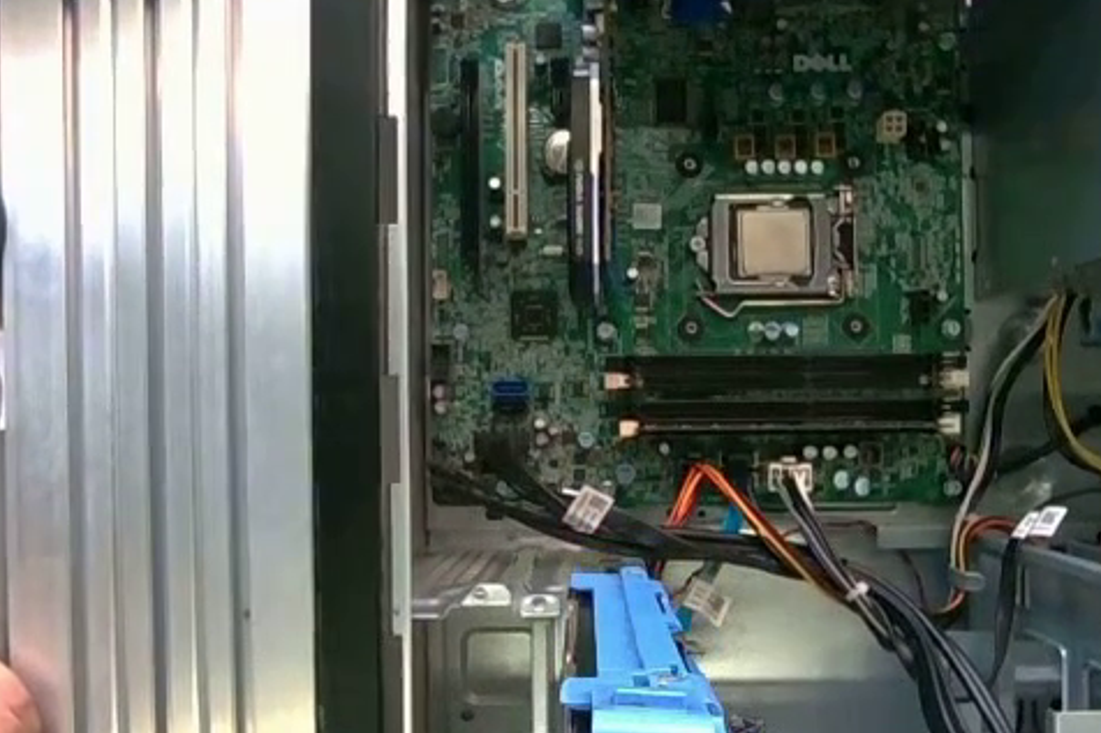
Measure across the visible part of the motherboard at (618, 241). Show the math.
Physical size ≈ 24.3 cm
Endpoints: (429, 238), (963, 248)
Size in the image = √((963 - 429)² + (248 - 238)²) = 534 px
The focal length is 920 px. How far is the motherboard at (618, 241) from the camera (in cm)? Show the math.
Depth = focal length · physical size / size in the image = 920 · 24.3 / 534 = 41.9 cm
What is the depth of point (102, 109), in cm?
43.9
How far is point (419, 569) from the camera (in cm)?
35.9
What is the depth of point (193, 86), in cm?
43.8
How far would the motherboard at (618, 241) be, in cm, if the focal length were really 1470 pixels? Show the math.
Depth = focal length · physical size / size in the image = 1470 · 24.3 / 534 = 66.9 cm
